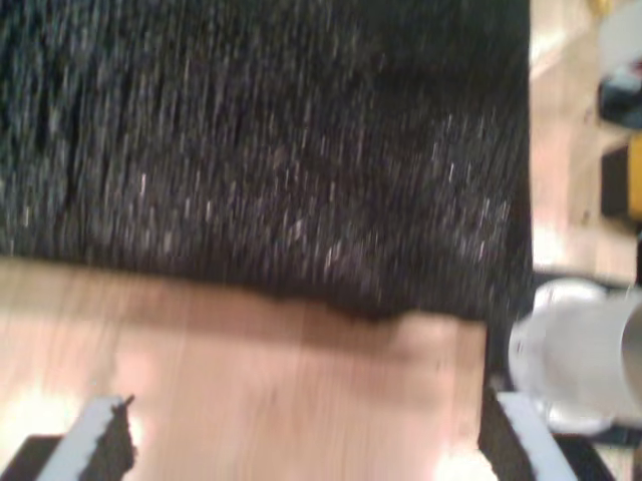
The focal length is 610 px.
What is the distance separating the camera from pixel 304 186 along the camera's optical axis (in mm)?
371

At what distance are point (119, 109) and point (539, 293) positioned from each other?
349 millimetres

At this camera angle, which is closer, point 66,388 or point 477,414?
point 66,388

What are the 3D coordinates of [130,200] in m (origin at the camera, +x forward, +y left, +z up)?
(0.345, 0.107, 0.025)

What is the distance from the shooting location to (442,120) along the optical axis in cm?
41.3

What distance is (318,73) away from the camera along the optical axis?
0.39 m

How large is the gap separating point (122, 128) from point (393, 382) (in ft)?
0.88

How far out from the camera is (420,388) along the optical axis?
0.48m

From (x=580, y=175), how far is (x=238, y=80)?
1.080ft

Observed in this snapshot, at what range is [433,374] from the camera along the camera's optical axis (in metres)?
0.48

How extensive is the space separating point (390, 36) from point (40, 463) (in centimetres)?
36.8

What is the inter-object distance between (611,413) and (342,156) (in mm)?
247

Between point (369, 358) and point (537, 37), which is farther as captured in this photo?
point (537, 37)

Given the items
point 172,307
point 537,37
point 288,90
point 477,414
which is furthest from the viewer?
point 537,37

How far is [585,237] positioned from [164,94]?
1.236 ft

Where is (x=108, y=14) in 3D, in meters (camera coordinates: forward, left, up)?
(0.363, 0.125, 0.136)

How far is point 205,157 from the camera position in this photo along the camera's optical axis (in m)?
0.36

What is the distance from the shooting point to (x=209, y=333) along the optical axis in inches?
17.20

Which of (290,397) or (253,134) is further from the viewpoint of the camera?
(290,397)

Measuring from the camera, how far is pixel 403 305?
41.8cm

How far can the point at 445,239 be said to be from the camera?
393 millimetres

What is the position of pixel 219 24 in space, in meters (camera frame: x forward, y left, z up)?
(0.383, 0.064, 0.137)

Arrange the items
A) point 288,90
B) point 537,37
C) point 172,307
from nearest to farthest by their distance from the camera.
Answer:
1. point 288,90
2. point 172,307
3. point 537,37
